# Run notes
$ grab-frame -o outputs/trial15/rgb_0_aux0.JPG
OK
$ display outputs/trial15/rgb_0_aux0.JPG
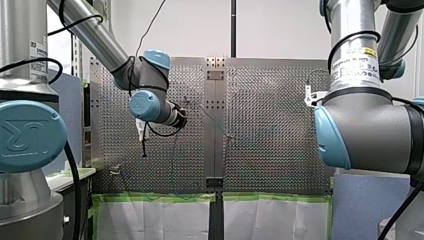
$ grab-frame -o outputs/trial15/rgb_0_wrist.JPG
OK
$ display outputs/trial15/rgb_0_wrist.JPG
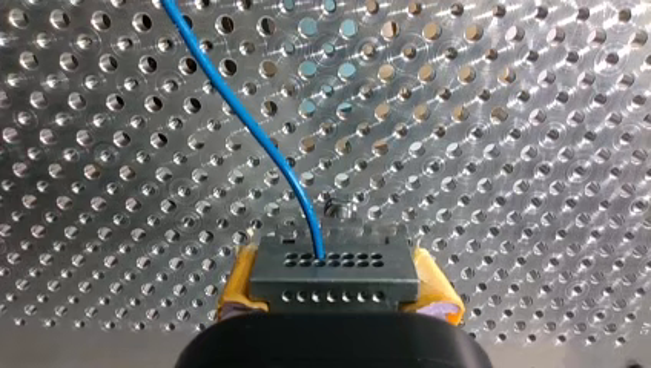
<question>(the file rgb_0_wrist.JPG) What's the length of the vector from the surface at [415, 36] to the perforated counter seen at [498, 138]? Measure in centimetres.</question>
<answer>7.2cm</answer>
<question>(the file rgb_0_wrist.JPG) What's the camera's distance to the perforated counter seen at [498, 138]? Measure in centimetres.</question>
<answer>25.0cm</answer>
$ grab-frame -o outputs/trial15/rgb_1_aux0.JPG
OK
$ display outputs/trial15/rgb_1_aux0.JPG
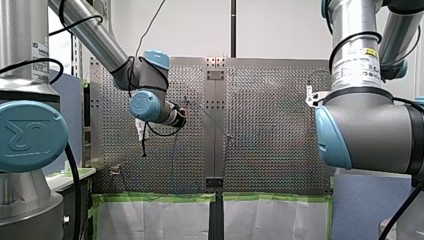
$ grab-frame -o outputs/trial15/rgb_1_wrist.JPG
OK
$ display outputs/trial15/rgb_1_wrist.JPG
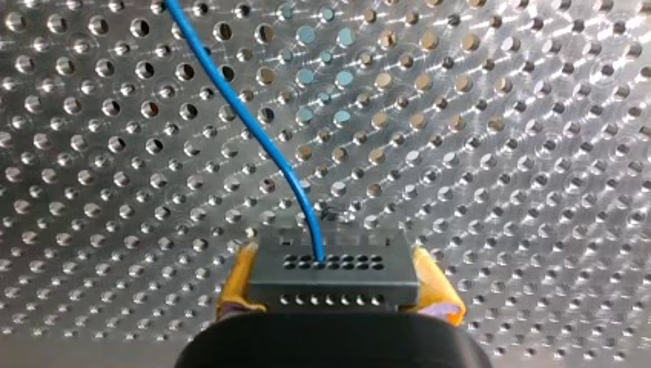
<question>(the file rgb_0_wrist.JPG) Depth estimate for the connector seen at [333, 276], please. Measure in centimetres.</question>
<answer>11.3cm</answer>
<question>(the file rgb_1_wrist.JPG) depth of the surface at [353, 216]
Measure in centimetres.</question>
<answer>26.7cm</answer>
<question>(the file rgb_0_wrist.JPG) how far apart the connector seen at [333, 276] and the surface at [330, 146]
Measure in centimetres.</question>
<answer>14.7cm</answer>
